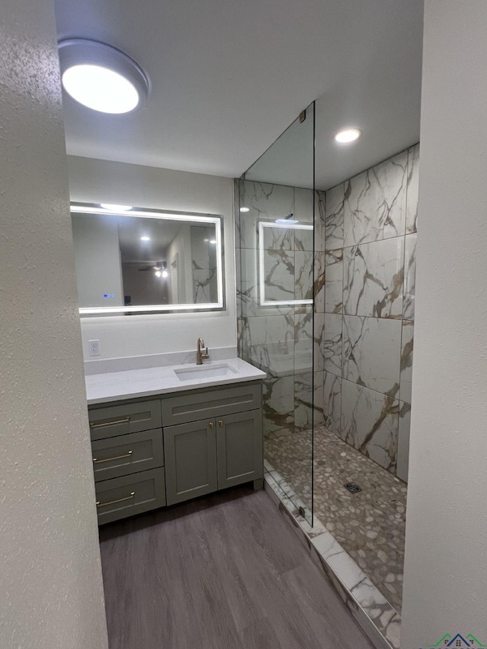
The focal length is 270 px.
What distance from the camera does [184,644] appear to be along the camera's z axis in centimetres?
118

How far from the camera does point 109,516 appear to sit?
166 cm

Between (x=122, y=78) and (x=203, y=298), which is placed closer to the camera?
(x=122, y=78)

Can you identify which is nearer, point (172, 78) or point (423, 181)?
point (423, 181)

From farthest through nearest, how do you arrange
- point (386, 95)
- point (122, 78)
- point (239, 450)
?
point (239, 450), point (386, 95), point (122, 78)

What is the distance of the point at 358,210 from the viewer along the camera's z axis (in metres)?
2.36

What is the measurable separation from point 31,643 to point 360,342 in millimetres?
2462

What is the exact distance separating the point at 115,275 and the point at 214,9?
5.12 ft

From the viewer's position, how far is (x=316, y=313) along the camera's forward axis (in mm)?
2886

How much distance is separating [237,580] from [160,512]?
0.68m

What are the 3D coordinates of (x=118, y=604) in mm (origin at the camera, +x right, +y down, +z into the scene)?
(-591, 1323, 1316)

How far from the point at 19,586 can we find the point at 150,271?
1937mm

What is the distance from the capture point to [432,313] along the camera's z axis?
77cm

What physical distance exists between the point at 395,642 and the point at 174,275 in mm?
2264

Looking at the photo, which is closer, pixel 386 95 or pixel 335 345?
pixel 386 95

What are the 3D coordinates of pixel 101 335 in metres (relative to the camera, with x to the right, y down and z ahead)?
(-1.07, 0.08, 2.04)

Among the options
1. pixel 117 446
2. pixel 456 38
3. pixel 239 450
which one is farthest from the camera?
pixel 239 450

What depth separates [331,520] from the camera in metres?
1.73

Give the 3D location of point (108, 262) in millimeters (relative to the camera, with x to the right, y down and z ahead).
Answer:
(-996, -463, 1985)

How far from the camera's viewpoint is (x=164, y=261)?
2.13 metres

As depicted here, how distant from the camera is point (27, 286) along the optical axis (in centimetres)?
43

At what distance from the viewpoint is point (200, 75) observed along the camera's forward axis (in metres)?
1.19

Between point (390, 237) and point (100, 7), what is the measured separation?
6.70ft
